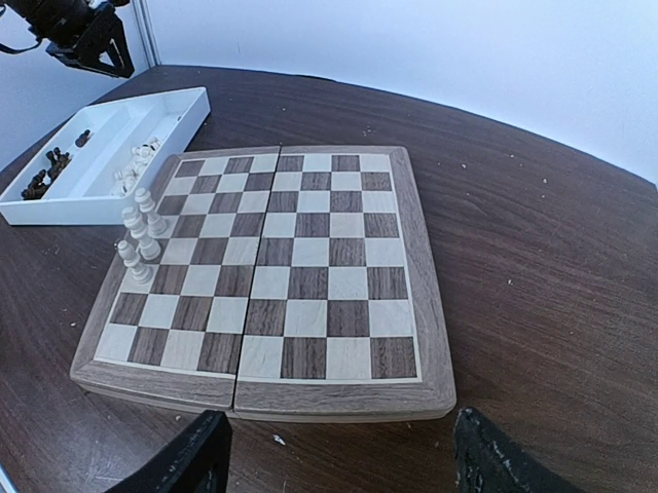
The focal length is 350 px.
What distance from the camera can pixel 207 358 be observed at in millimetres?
220

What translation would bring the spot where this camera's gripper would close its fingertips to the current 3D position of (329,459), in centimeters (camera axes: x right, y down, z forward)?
(-0.4, 8.7, 10.6)

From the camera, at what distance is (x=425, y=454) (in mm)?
198

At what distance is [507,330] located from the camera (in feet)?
0.84

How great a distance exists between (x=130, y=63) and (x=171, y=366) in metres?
0.35

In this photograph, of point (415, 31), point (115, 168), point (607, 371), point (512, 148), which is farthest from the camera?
point (415, 31)

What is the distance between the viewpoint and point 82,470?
17.5 centimetres

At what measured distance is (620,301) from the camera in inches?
10.46

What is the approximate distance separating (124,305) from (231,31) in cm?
62.3

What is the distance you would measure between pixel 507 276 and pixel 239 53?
673mm

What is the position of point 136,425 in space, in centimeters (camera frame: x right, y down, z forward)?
(-14.7, 13.6, 20.6)

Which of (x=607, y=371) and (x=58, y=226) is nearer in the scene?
(x=607, y=371)

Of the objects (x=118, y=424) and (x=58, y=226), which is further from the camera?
(x=58, y=226)

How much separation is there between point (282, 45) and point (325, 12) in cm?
12.0

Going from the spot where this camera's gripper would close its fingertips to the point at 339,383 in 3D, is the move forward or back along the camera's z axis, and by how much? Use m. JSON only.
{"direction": "forward", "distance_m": 0.118}

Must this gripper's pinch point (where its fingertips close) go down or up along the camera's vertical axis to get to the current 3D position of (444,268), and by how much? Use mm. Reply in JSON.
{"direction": "up", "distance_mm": 32}

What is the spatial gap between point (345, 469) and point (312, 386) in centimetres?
6.2

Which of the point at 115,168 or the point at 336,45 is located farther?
the point at 336,45

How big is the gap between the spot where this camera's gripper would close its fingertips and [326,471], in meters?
0.14

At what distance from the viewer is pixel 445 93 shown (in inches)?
20.80

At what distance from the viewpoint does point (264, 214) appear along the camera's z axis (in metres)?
0.31

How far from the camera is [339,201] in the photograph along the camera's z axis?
324mm

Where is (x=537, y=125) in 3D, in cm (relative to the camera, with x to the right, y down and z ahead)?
(33.3, -19.3, 48.4)

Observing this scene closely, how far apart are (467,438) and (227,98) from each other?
60.3cm

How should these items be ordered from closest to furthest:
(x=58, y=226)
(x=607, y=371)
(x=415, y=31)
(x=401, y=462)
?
(x=401, y=462), (x=607, y=371), (x=58, y=226), (x=415, y=31)

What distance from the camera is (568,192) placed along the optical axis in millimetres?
374

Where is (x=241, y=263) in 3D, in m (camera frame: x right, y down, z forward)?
(-0.075, 0.016, 0.276)
